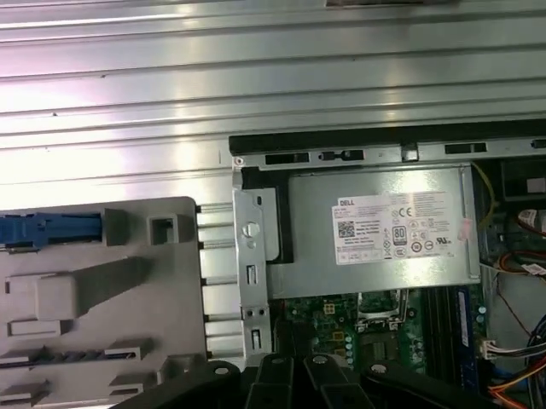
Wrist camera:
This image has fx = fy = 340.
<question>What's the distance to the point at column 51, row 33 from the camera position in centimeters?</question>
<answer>37.9</answer>
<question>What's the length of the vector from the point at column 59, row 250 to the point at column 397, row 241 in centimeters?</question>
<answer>33.8</answer>
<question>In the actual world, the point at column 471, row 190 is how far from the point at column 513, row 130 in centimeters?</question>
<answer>4.4</answer>
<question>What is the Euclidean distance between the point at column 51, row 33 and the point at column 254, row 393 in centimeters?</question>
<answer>45.2</answer>
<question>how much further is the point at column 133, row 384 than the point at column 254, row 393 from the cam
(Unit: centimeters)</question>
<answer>24.3</answer>
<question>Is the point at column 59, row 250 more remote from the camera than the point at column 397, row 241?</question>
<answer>yes</answer>
